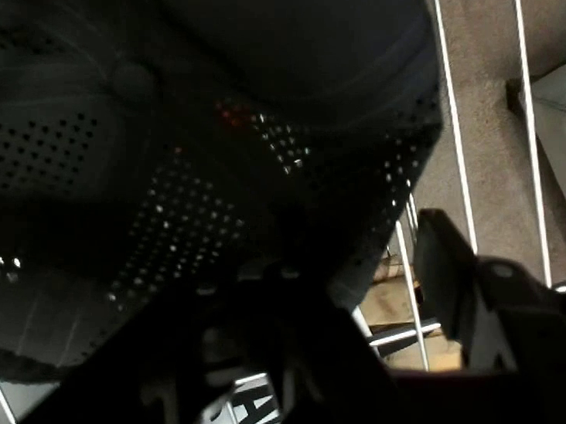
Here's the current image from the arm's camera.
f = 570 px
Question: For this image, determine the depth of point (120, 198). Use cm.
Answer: 15.3 centimeters

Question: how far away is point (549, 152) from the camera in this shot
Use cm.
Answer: 120.9 centimeters

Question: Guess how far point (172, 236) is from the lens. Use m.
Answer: 0.154 meters

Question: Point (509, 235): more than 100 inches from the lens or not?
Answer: no

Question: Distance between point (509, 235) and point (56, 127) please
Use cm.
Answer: 143.9 centimeters

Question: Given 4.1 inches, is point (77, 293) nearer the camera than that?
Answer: no

